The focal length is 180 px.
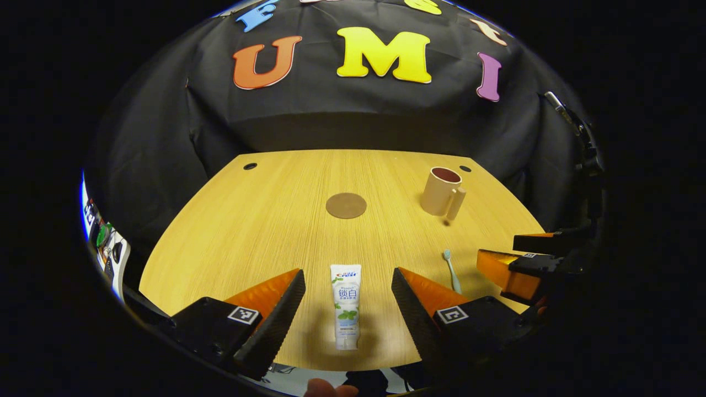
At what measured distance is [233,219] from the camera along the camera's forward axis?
1.089 feet

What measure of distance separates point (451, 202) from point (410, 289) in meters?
0.29

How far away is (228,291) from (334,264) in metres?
0.19

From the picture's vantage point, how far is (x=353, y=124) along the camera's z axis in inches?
27.58

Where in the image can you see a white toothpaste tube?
[345, 304]

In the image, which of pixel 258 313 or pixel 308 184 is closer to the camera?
pixel 258 313

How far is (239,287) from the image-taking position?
20.3 centimetres

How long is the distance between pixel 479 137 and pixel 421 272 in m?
0.89

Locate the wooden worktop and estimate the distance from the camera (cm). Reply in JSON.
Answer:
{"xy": [265, 220], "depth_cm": 34.0}

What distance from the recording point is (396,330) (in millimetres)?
168

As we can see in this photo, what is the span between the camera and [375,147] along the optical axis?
0.77 metres

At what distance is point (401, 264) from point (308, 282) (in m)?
0.15

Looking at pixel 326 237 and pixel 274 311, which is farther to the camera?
pixel 326 237

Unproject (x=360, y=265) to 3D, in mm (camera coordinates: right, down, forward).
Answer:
(15, 117, 263)

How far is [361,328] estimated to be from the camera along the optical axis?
0.569 feet

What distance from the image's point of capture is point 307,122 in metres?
0.70

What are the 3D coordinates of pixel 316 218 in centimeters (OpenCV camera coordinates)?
(-7.1, 4.1, 35.6)

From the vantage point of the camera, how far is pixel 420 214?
37.3 cm

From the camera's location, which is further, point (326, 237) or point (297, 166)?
point (297, 166)
